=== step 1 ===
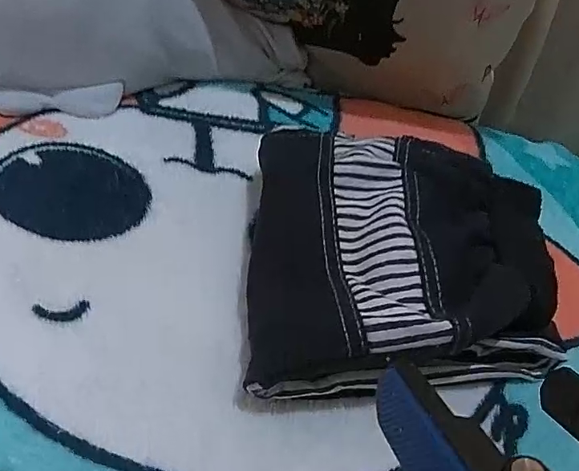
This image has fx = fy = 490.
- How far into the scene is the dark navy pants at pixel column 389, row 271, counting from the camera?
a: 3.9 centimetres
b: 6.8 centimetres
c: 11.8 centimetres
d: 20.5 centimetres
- d
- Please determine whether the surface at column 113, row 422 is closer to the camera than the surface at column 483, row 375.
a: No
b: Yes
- b
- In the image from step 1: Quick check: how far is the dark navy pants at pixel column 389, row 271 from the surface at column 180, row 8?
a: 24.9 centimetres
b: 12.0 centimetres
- a
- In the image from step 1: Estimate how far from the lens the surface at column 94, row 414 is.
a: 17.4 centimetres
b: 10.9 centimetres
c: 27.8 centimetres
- a
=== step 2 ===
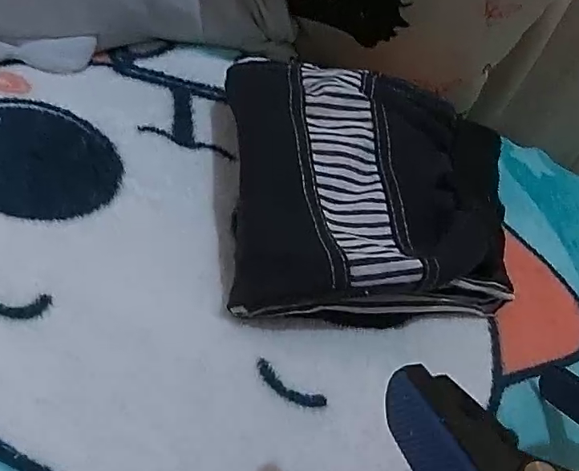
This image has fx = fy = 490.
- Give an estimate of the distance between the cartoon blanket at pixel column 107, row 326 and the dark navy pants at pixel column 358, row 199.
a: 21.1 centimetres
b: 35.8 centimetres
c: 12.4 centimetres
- c
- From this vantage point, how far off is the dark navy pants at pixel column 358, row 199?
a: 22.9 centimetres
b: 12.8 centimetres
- a
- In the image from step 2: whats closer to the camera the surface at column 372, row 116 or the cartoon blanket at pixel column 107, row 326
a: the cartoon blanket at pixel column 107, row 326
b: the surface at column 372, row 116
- a
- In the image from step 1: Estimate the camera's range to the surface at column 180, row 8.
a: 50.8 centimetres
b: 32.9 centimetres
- b
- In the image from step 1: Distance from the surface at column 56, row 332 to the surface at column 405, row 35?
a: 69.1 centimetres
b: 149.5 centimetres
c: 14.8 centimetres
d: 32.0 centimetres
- d
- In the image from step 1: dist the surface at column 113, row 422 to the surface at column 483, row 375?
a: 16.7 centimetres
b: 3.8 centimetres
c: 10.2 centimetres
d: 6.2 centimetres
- a
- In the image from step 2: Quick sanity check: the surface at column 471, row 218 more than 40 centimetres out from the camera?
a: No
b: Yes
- a
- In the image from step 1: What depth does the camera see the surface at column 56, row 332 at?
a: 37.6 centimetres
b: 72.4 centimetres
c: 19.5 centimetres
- c
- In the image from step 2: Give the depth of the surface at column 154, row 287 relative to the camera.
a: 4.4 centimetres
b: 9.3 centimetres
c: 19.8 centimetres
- c
